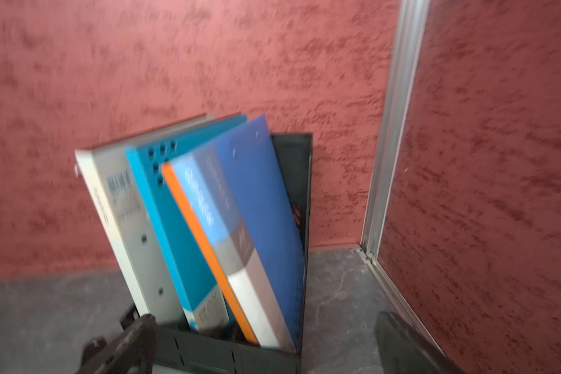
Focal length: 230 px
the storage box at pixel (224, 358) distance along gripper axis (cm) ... 12
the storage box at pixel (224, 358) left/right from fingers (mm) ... 57 to the left
